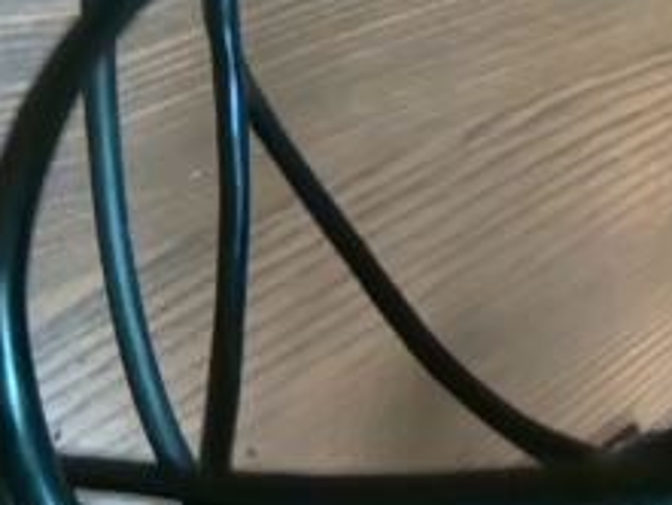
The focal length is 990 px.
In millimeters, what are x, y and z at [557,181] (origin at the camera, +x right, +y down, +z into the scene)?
(117, -37, 508)

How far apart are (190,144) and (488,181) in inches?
6.20

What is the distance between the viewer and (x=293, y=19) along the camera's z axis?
1.344 ft

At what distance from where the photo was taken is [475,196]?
47.8 centimetres

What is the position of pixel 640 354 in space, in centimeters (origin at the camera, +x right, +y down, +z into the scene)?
(17.8, 6.0, 56.3)

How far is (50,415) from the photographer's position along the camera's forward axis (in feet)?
1.245

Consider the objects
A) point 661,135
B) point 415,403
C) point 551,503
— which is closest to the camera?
point 551,503

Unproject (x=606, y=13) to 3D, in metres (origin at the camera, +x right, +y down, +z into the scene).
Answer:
(0.146, -0.128, 0.512)

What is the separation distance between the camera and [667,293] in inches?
22.48

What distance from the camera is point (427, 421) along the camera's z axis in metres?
0.479

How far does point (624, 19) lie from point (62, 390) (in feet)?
1.123

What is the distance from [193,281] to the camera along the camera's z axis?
1.320ft

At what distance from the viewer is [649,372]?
22.49 inches

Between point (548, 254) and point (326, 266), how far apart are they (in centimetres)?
13.7

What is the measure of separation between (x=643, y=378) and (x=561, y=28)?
0.699ft

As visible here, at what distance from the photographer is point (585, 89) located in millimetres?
511

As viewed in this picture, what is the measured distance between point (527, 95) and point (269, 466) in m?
0.218

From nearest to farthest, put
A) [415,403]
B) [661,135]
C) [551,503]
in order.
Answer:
[551,503] < [415,403] < [661,135]

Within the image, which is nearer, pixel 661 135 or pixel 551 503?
pixel 551 503

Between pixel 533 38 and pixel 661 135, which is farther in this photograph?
pixel 661 135

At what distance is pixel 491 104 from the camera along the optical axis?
475 millimetres

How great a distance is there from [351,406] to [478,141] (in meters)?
0.139
